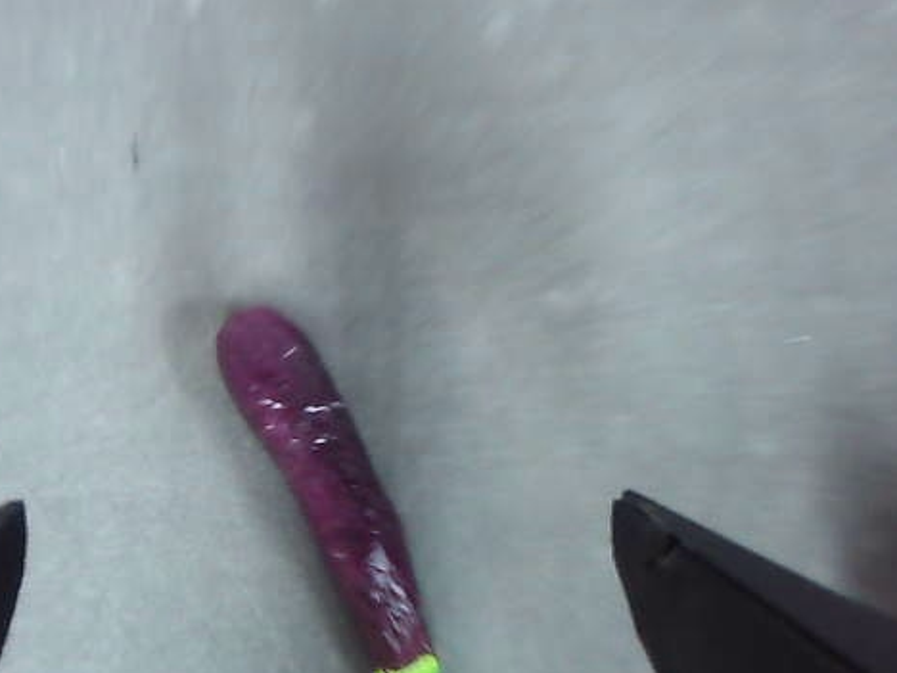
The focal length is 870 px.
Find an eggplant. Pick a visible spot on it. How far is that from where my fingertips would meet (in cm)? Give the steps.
Where the fingertips would meet: at (322, 524), depth ≈ 13.3 cm
Eggplant: at (321, 464), depth ≈ 31.9 cm
Forward = object depth − fingertip depth = 31.9 − 13.3 = 18.6 cm
Right of the fingertips ≈ -0.1 cm
Down from the fingertips ≈ 1.6 cm
Distance = √(forward² + right² + down²) = √(18.6² + (-0.1)² + 1.6²) = 18.7 cm
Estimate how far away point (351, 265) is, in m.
0.380
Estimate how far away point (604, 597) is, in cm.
33.9
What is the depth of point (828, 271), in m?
0.373
